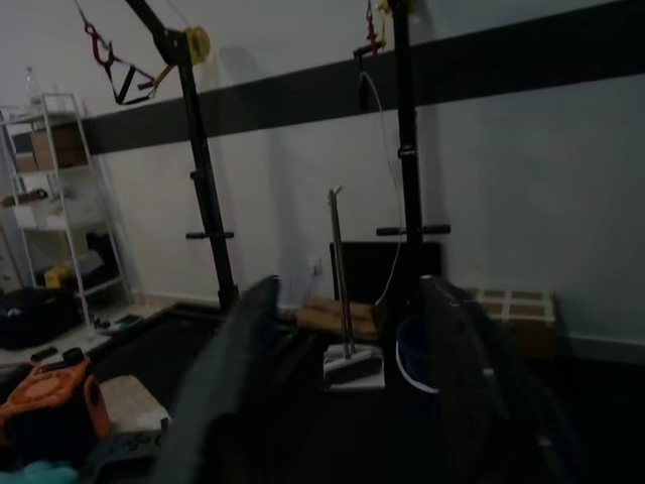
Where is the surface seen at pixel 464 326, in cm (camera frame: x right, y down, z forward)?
(2.9, 1.7, 8.2)

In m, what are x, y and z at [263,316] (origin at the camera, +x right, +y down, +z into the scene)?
(-0.013, 0.016, 0.085)

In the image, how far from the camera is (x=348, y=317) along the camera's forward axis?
140.0 cm

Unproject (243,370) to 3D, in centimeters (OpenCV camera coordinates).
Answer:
(-1.4, 2.3, 7.3)

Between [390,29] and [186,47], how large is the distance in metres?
0.795

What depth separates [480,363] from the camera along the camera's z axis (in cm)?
7.6

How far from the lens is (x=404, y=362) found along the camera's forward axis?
48.01 inches

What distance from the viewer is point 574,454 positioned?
0.248 ft

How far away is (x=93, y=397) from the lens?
382 millimetres

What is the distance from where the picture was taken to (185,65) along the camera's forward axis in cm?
158.2

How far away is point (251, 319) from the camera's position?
0.083m

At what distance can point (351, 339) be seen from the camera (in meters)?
1.402

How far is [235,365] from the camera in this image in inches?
2.89
